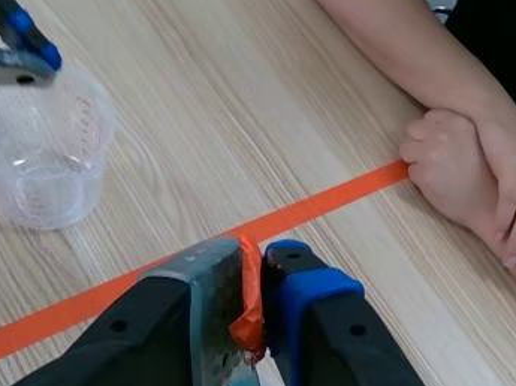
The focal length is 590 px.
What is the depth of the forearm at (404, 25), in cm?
56.7
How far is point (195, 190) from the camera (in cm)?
47.6
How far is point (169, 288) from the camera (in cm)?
10.0
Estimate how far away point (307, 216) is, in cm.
50.1
